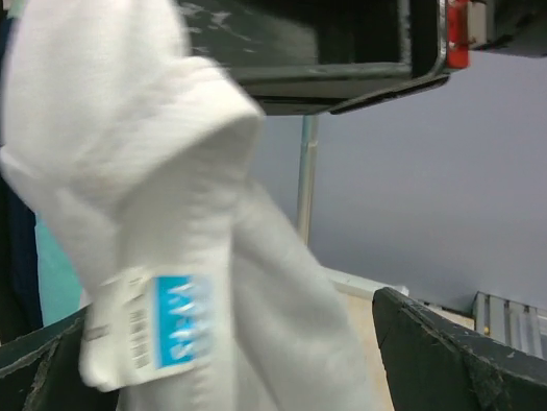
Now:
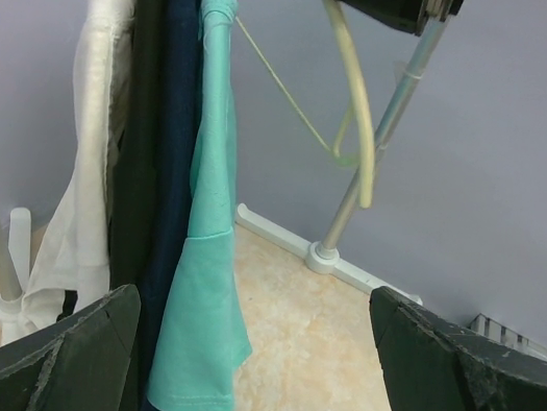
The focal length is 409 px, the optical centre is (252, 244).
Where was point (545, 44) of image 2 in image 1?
hidden
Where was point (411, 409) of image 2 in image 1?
on the gripper
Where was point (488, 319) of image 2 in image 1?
[487, 296]
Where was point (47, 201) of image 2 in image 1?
hidden
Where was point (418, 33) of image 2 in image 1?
moved
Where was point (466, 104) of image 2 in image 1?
hidden
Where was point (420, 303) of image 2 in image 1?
[410, 294]
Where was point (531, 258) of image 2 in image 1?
[504, 219]
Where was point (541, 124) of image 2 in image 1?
[458, 85]
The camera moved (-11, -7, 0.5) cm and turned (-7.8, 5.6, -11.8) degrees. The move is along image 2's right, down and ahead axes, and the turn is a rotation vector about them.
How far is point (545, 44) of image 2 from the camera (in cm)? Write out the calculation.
Same point in image 1: hidden, so can't triangulate
Depth ~ 47.3 cm
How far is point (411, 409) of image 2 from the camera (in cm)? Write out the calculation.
Same point in image 1: it moves with the camera, so can't triangulate
Depth ~ 11.1 cm
